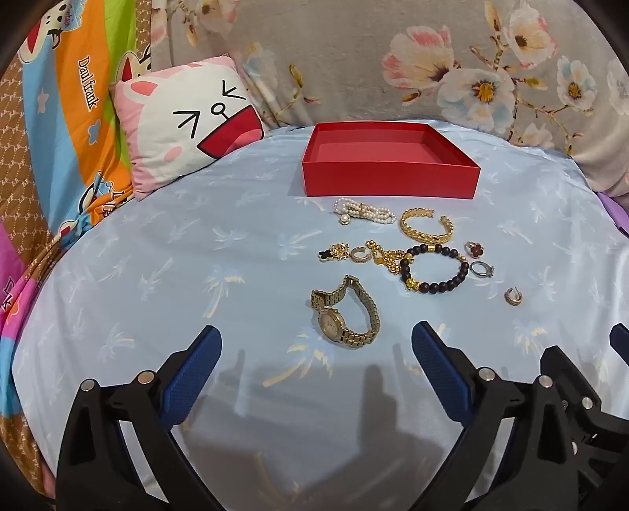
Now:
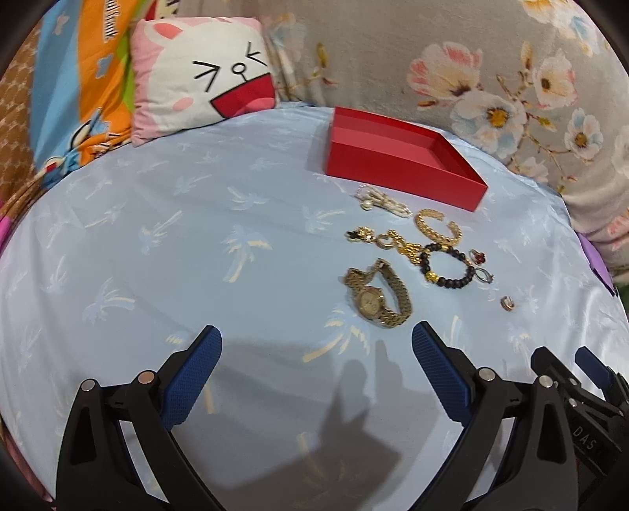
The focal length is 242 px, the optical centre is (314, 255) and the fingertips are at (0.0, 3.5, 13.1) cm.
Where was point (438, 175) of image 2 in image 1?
[424, 169]
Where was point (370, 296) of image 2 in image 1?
[329, 318]
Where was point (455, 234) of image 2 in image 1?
[446, 229]
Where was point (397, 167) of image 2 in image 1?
[377, 172]
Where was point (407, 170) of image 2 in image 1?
[388, 172]
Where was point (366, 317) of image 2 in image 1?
[331, 339]
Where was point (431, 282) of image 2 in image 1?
[412, 290]
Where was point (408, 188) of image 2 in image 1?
[393, 190]
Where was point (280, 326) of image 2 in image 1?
[245, 353]
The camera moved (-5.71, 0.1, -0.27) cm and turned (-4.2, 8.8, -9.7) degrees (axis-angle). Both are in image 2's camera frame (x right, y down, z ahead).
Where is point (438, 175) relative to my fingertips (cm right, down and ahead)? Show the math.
In image 1: (424, 169)
Lens distortion: too large to triangulate
Estimated depth ≈ 28.3 cm
Right of the camera ≈ 16.7 cm
Down from the camera ≈ -10.7 cm
From the fingertips = (right, down, depth) − fingertips = (16.7, -10.7, 28.3) − (0.0, 3.5, 13.1) = (16.7, -14.2, 15.2) cm
Between the fingers? no
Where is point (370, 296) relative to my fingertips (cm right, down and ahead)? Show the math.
In image 1: (329, 318)
Lens distortion: small
Without the rotation = (329, 318) rotated by (4.2, -8.8, 9.7) degrees = (283, 298)
Parallax in x = 283 − 370 = -87 px
Pixels from centre = 283 − 314 = -31 px
Depth = (focal length × move right − pixels from centre × move ahead) ÷ parallax = (242 × (-5.71) − (-31) × (-0.27)) ÷ (-87) = (-1381.82 − 8.37) ÷ (-87) = -1390.19 ÷ (-87) = 16.0 cm
Right of the camera = (x − centre x) × depth ÷ focal length = (370 − 314) × 16.0 ÷ 242 = 3.7 cm
Down from the camera = (y − centre y) × depth ÷ focal length = (296 − 255) × 16.0 ÷ 242 = 2.7 cm
From the fingertips = (right, down, depth) − fingertips = (3.7, 2.7, 16.0) − (0.0, 3.5, 13.1) = (3.7, -0.8, 2.9) cm
Between the fingers? no
